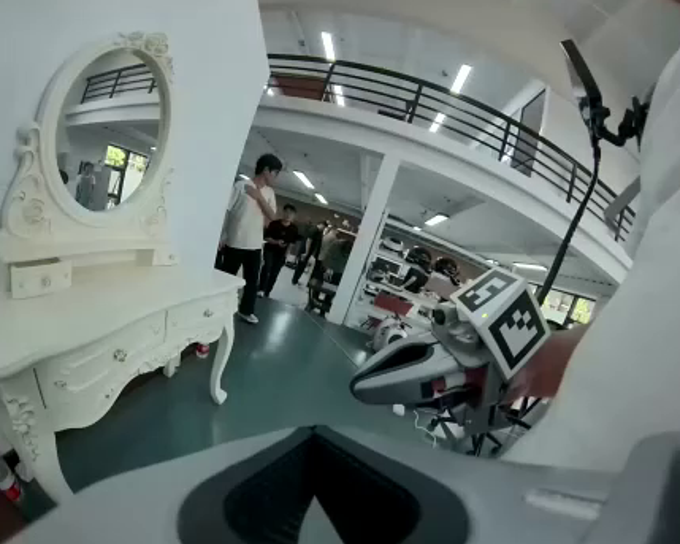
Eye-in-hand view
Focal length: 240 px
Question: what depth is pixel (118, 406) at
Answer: 0.76 m

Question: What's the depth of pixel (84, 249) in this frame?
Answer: 0.51 m

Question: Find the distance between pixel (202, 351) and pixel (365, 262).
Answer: 2.45 m

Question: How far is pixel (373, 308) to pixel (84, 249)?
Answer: 3.34 m

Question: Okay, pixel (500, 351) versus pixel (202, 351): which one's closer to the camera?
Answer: pixel (500, 351)

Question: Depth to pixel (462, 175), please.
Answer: 3.31 m

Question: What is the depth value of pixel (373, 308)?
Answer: 3.52 m

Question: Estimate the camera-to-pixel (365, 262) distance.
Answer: 3.40 m

